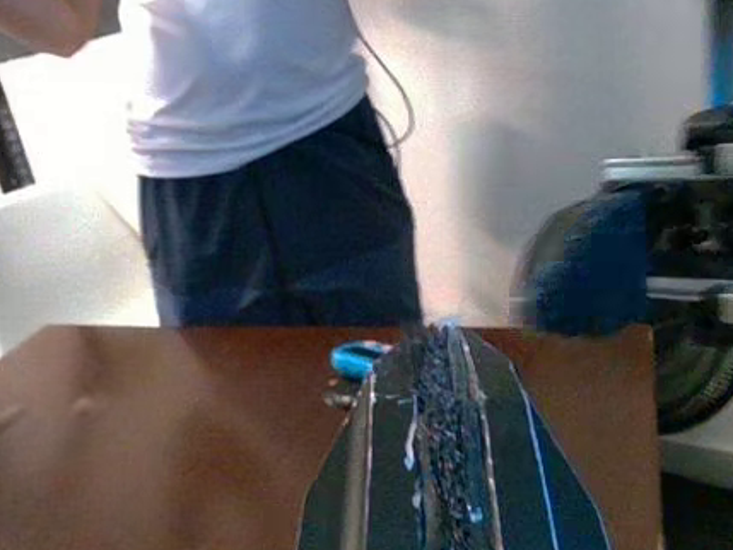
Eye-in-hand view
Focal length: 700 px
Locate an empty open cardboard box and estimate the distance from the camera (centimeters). Not in the image
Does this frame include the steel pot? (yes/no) No
Which would the camera see as farther away: the surface at (315, 209) or the surface at (0, 323)? The surface at (0, 323)
